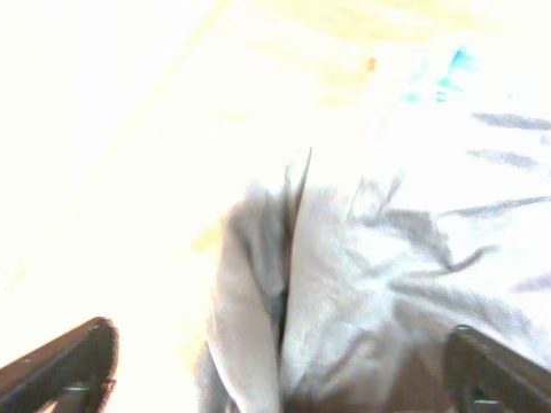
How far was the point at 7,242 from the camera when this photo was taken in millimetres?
346

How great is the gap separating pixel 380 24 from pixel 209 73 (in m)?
0.161

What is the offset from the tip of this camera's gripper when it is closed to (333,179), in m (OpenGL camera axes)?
(0.043, 0.055, -0.190)

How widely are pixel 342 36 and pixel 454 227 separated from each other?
195 millimetres

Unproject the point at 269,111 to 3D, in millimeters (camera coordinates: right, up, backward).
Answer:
(-5, 82, -324)

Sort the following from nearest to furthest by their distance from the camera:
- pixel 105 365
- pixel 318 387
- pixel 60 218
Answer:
pixel 105 365 < pixel 318 387 < pixel 60 218

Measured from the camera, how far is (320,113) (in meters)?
0.312

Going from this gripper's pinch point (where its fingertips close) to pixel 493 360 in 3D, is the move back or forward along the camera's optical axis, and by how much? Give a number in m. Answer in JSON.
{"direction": "back", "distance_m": 0.021}

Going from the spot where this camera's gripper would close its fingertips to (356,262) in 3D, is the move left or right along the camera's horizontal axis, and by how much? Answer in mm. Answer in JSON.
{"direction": "right", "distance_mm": 54}

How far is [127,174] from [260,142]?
0.126 metres

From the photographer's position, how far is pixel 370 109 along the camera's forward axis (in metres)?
0.296

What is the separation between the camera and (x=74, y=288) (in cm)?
31.8

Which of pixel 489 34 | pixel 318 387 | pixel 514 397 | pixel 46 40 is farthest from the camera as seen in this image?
pixel 46 40

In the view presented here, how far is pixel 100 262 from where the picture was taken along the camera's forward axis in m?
0.320

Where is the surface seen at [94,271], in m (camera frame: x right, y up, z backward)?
(-0.153, -0.055, -0.319)

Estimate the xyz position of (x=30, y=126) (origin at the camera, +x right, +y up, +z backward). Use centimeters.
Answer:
(-24.8, 8.1, -38.0)

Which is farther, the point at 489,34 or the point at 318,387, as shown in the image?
the point at 489,34

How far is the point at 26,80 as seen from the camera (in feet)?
1.329

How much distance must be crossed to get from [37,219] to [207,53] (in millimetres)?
224

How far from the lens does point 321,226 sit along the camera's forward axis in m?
0.273

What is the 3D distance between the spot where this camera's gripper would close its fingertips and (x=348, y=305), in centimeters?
16.4

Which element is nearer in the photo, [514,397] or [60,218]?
[514,397]

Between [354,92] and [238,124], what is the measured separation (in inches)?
4.04

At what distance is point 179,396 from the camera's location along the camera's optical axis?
0.269m

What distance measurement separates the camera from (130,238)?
321 mm

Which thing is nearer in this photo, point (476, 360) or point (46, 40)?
point (476, 360)

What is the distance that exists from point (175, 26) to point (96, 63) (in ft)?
0.294
